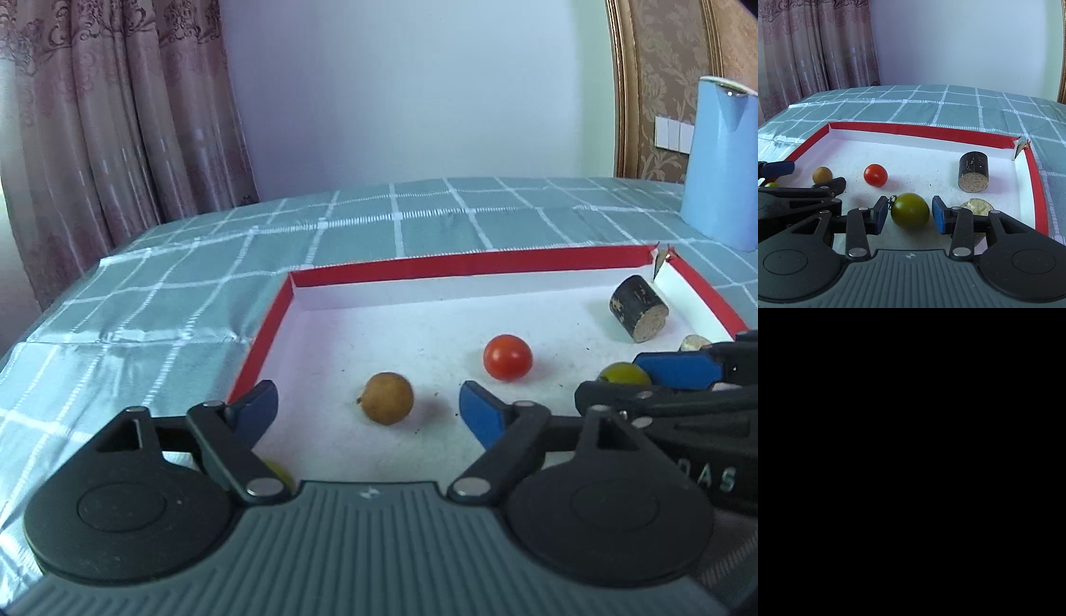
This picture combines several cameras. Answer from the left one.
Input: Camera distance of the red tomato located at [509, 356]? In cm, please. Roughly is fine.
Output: Estimated at 17 cm.
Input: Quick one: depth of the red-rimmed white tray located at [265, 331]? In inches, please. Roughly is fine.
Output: It's 8 in away.
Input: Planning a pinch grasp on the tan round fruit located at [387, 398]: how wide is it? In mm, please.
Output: Maybe 25 mm.
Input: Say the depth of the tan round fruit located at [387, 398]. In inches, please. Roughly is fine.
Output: It's about 6 in away.
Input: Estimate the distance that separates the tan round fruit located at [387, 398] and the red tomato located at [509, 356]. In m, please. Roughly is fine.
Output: Estimated: 0.07 m.
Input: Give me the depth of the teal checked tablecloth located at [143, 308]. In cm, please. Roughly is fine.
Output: 31 cm, roughly.
